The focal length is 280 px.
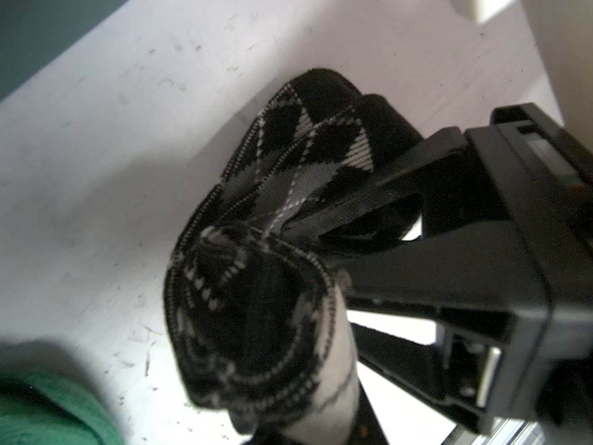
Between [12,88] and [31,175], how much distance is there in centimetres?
2.6

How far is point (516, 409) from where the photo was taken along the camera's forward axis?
0.234ft

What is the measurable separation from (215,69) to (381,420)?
0.209m

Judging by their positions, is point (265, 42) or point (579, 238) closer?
point (579, 238)

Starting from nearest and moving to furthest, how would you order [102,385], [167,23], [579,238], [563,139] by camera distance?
[579,238], [563,139], [167,23], [102,385]

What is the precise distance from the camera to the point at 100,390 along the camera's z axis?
0.409 feet

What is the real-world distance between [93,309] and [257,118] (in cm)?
9.5

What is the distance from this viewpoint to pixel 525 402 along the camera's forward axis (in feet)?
0.226

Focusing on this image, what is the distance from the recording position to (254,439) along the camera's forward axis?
0.214ft

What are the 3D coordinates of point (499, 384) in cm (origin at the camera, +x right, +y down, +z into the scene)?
(4.9, 3.6, 6.5)

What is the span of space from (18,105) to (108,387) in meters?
0.105

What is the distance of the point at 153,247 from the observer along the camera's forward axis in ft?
0.382

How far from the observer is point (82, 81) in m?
0.096

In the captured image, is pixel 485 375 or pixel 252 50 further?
pixel 252 50

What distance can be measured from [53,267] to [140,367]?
52 mm

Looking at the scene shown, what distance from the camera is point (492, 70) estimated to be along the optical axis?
14.0cm

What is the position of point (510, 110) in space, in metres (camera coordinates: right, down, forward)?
(0.080, -0.039, 0.099)

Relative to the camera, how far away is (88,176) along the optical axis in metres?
0.104

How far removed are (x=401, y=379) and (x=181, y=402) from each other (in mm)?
104

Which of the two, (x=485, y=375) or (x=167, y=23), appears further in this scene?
(x=167, y=23)

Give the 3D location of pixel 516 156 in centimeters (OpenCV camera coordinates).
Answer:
(6.4, -1.8, 7.7)

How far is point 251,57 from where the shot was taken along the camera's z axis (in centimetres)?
10.8

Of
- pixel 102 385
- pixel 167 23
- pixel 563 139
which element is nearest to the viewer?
pixel 563 139
